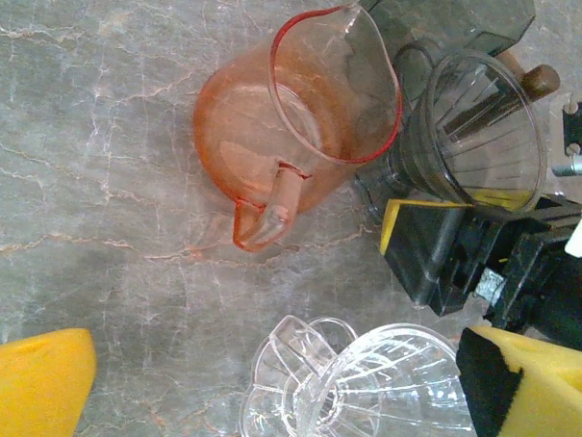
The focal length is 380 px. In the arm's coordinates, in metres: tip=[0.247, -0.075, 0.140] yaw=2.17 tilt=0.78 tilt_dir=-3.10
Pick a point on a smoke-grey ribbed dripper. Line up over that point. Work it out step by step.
Smoke-grey ribbed dripper: at (481, 134)
Spot straight below the gripper: (167, 310)
Offset right in the image ≈ 0.202 m
Offset up in the image ≈ 0.114 m
Image right, in the arm's axes = (cos(yaw), sin(yaw)) = (cos(2.17), sin(2.17)) = (-0.564, 0.826)
Image up, in the arm's axes = (-sin(yaw), cos(yaw)) = (-0.826, -0.564)
Move = offset right × image right + offset up × image up = 0.202 × (-0.564, 0.826) + 0.114 × (-0.826, -0.564) = (-0.208, 0.103) m
New position = tip + move = (0.247, -0.075) + (-0.208, 0.103) = (0.039, 0.028) m
Length of the move = √((-0.208)² + 0.103²) = 0.232 m
Lined up before moving (within 0.02 m)? 0.232 ≥ 0.02, so no
